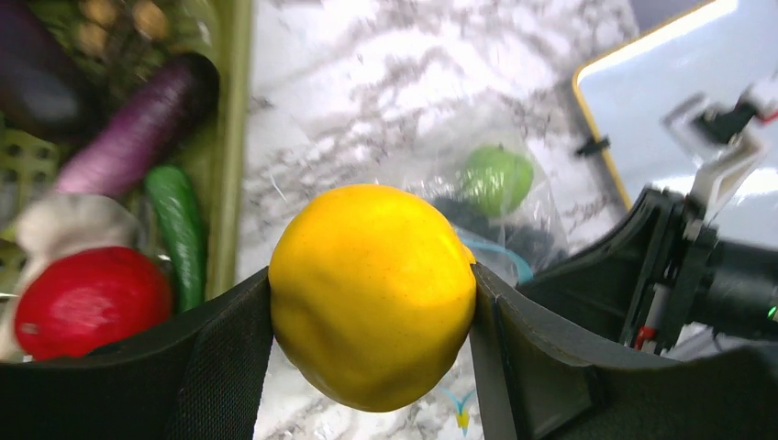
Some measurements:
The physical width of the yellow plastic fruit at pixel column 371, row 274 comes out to 6.5 cm.
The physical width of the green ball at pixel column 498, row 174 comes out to 6.5 cm.
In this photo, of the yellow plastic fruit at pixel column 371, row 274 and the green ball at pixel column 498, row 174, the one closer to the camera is the yellow plastic fruit.
